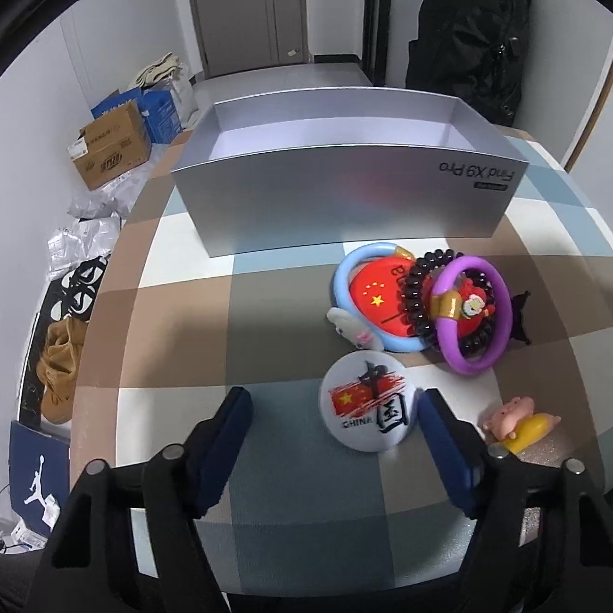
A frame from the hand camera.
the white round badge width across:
0.036 m.
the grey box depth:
0.113 m.
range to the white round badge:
0.109 m.
